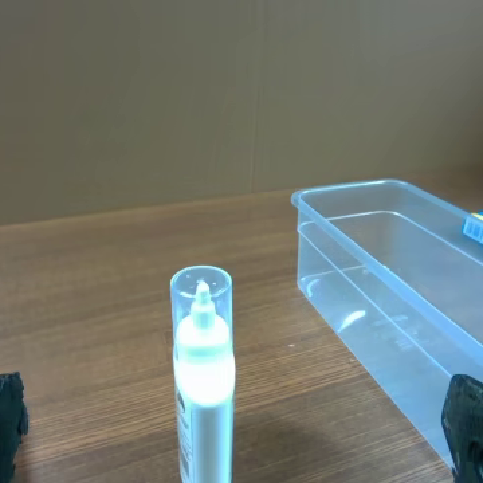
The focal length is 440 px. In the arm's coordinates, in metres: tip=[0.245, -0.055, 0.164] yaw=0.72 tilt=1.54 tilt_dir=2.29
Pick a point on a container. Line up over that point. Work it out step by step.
Container: pixel (434, 309)
Going straight down, the gripper lands: below the image
Offset right in the image ≈ 0.116 m
Offset up in the image ≈ 0.135 m
Image right, in the arm's axes = (cos(yaw), sin(yaw)) = (cos(0.72), sin(0.72)) = (0.752, 0.659)
Image up, in the arm's axes = (-sin(yaw), cos(yaw)) = (-0.659, 0.752)
Move = offset right × image right + offset up × image up = 0.116 × (0.752, 0.659) + 0.135 × (-0.659, 0.752) = (-0.002, 0.178) m
Goal = tip + move = (0.245, -0.055) + (-0.002, 0.178) = (0.243, 0.123) m
Distance to move = √((-0.002)² + 0.178²) = 0.178 m
Lined up to begin with (within 0.02 m)? 0.178 ≥ 0.02, so no
